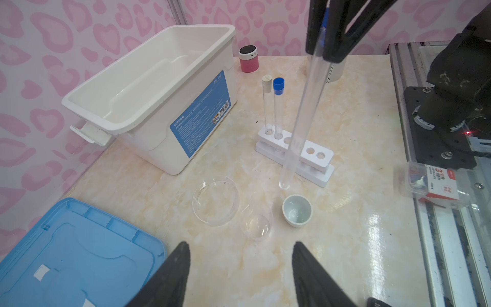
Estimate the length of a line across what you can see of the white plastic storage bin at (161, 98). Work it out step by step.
Real span ≈ 27.9 cm
Edge pixels: (134, 49), (199, 147)
Span in the image = √((199 - 134)² + (147 - 49)²) = 118 px
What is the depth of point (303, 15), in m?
0.552
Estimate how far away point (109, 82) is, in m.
0.392
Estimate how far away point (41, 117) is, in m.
0.399
